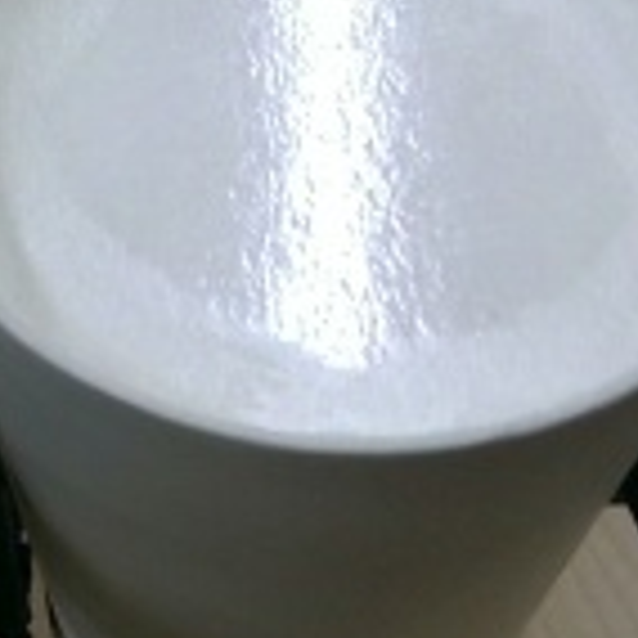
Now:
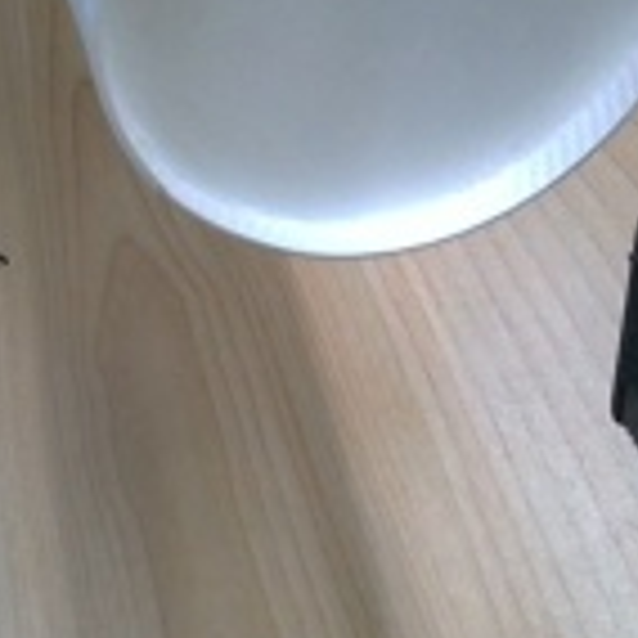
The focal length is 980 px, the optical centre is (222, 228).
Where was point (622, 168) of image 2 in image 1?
out of view
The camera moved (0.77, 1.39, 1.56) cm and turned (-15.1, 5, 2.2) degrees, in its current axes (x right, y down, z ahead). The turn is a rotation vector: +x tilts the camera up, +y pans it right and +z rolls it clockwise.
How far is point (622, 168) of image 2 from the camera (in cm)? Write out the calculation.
Same point in image 1: out of view, so can't triangulate
Depth by eye ≈ 22.6 cm
